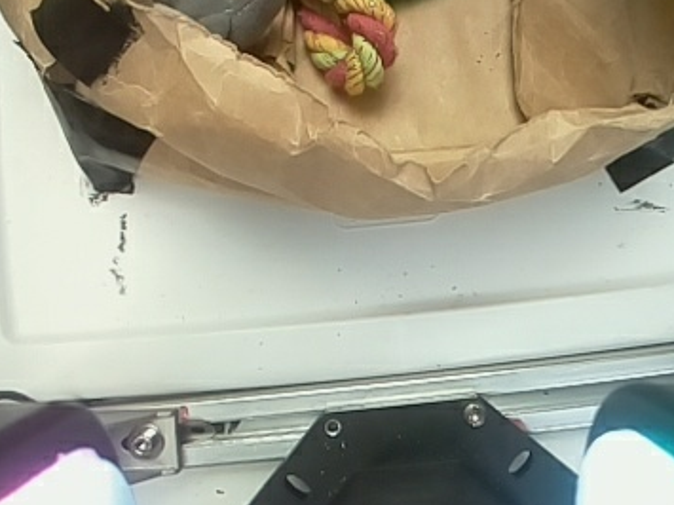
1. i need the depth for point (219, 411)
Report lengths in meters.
0.278 meters
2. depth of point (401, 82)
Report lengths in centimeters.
27.8 centimeters
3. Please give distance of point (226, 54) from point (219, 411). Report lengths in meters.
0.171 meters
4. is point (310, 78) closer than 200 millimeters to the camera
no
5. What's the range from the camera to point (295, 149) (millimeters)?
161 millimeters
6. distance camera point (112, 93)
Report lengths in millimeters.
173 millimeters
